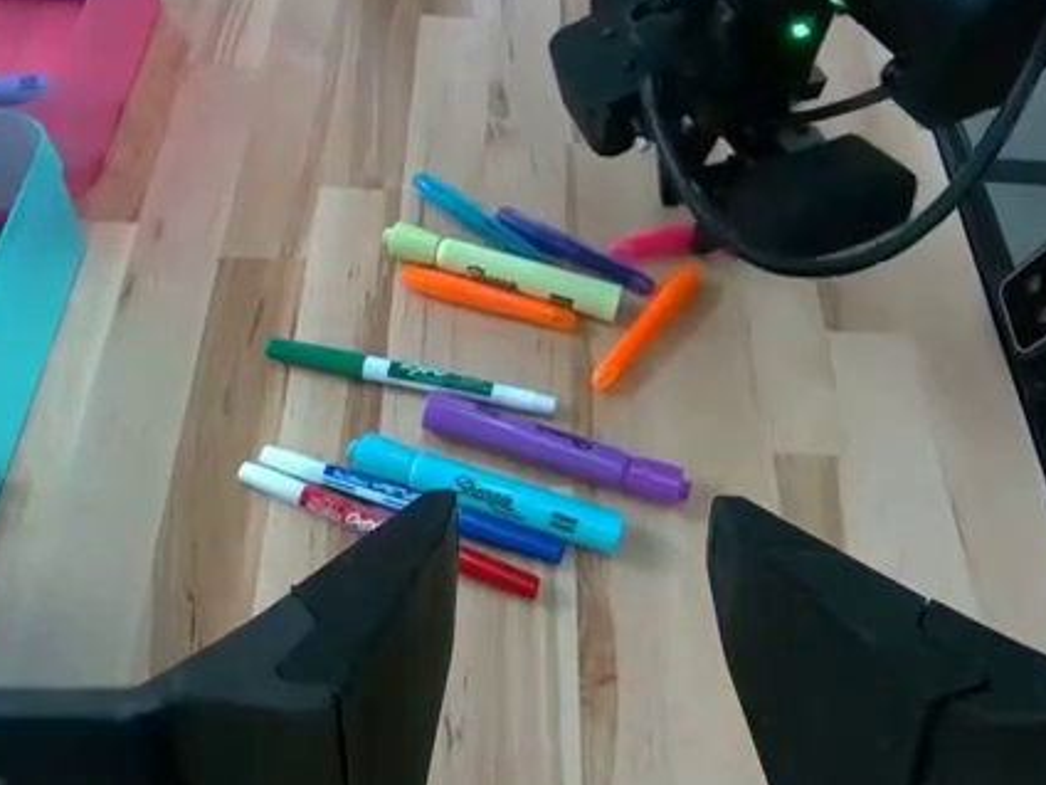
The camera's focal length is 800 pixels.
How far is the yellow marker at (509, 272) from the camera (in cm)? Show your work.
True span ≈ 12.1 cm
Opposite edges: (383, 234), (617, 305)
Span in the image = √((617 - 383)² + (305 - 234)²) = 245 px
Distance = focal length × true span / span in the image = 800 × 12.1 / 245 = 39.5 cm
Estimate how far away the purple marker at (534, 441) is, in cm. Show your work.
True span ≈ 12.0 cm
Opposite edges: (425, 408), (689, 490)
Span in the image = √((689 - 425)² + (490 - 408)²) = 276 px
Distance = focal length × true span / span in the image = 800 × 12.0 / 276 = 34.8 cm
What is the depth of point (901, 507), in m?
0.365
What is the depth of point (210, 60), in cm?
46.7
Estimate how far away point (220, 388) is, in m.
0.367
